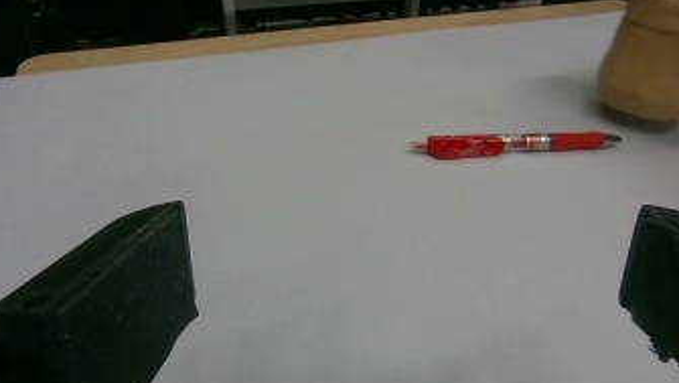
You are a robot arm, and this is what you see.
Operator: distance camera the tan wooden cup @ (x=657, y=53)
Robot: about 280 mm
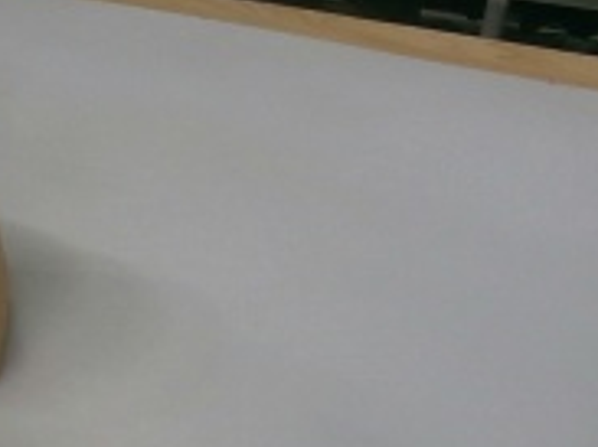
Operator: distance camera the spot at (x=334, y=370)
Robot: about 208 mm
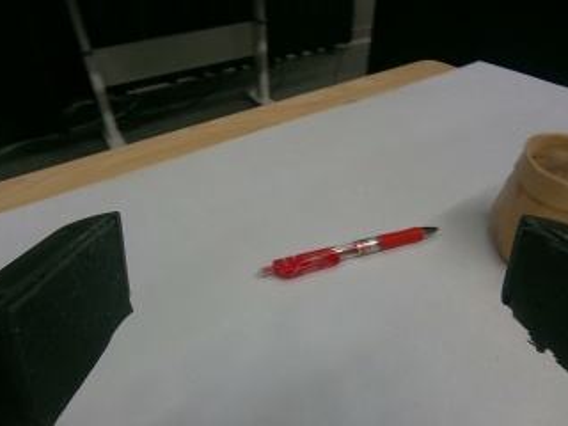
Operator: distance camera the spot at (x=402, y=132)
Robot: about 457 mm
